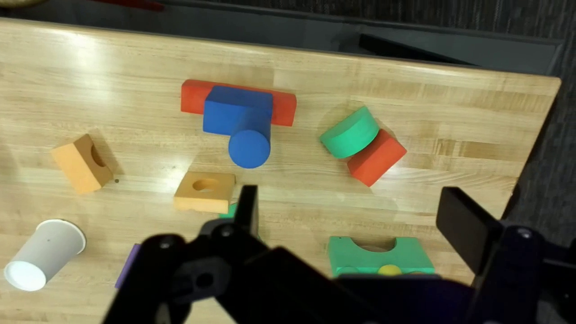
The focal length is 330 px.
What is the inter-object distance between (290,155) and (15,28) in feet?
1.30

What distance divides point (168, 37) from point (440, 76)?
1.223ft

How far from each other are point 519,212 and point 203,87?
1.97 m

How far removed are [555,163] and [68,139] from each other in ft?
6.73

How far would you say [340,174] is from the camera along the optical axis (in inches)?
20.48

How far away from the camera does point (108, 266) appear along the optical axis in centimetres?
58.7

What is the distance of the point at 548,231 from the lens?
72.83 inches

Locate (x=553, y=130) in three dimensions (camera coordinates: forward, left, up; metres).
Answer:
(1.589, -1.275, 0.153)

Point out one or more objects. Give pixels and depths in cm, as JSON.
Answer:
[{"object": "upright blue cylinder", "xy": [249, 141], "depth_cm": 29.1}, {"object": "tabletop", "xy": [144, 90], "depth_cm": 45.8}]

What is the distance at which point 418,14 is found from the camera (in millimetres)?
1350

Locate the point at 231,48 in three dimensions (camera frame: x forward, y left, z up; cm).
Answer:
(43.8, 7.5, 15.0)

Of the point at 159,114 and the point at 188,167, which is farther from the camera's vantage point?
the point at 188,167

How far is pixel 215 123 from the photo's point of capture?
0.36 meters

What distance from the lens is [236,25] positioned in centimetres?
136.7

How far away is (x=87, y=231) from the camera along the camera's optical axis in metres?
0.55

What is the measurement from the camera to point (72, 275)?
59.3 cm

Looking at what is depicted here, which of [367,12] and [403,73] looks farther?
[367,12]

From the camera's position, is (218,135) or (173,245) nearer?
(173,245)
